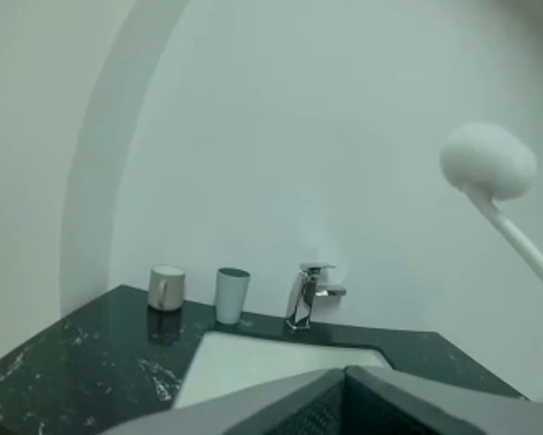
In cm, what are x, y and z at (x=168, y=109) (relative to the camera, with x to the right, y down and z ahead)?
(-32.1, -32.3, 74.7)

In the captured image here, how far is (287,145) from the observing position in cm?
74.9

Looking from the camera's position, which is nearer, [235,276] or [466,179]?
[466,179]

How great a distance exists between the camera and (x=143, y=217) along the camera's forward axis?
0.763m

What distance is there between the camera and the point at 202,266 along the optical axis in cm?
76.7

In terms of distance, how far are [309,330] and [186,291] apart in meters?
0.397

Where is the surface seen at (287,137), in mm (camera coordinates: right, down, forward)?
(43, -243, 749)

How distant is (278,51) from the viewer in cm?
74.2

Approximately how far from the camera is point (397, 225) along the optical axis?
744 millimetres

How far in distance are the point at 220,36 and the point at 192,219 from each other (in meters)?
0.575

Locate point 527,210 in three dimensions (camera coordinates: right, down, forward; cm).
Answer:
(110.1, -6.4, 71.8)

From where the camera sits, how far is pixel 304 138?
74.9cm

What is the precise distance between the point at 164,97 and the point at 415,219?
0.892m

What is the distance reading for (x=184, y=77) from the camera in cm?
74.3

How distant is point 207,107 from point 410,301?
3.027 ft

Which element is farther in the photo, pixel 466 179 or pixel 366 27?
pixel 366 27

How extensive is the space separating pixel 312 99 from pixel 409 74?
1.235 ft

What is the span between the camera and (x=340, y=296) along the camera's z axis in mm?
754

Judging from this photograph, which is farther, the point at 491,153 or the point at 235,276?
the point at 235,276

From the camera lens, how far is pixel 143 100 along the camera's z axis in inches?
29.35

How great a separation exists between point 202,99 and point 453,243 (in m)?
0.976
